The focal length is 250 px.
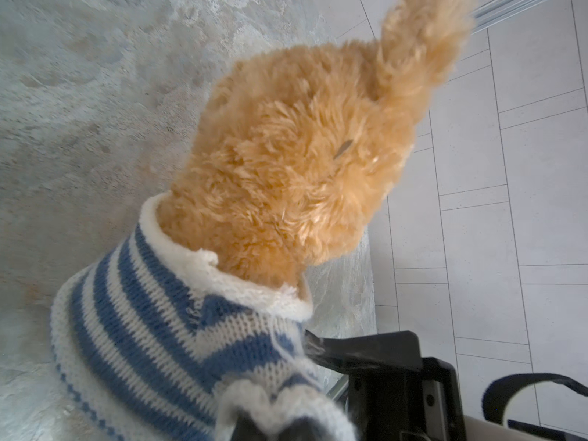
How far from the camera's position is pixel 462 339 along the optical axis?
64.2cm

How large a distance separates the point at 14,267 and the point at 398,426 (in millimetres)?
238

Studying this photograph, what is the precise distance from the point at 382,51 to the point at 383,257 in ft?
2.340

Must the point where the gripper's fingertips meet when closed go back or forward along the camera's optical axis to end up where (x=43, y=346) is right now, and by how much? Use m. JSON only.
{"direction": "forward", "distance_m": 0.032}

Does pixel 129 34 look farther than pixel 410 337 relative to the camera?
Yes

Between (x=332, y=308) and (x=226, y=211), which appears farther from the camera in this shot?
(x=332, y=308)

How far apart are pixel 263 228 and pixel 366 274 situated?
0.605 metres

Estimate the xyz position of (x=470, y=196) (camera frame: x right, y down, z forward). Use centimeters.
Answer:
(43.5, -5.2, 66.0)

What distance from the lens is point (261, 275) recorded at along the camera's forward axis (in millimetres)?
87

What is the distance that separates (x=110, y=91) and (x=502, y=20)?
2.845 ft

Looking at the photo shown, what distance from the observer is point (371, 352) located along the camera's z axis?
13.9cm

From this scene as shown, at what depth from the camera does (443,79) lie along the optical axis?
94mm

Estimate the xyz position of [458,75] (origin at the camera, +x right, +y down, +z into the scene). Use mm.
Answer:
(418, -344, 696)

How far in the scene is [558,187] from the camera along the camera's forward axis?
58.7 centimetres

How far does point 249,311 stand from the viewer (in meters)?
0.078

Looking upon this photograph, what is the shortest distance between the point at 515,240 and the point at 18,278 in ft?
2.685

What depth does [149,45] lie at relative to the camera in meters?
0.205

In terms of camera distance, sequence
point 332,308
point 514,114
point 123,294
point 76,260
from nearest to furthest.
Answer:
point 123,294, point 76,260, point 332,308, point 514,114

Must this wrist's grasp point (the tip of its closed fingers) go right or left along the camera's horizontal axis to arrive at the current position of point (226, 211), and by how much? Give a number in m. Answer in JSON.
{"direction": "left", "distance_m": 0.018}

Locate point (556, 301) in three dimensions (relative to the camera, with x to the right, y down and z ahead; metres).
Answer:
(0.556, 0.163, 0.570)

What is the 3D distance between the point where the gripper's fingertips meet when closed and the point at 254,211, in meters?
0.060

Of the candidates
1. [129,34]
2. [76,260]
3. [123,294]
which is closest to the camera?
[123,294]

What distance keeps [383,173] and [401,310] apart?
0.717 metres

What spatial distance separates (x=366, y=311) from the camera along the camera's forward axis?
620 millimetres

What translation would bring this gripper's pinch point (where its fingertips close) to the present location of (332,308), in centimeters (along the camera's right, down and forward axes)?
(7.7, 9.6, 36.1)

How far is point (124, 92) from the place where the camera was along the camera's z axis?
181 mm

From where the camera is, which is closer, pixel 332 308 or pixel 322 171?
pixel 322 171
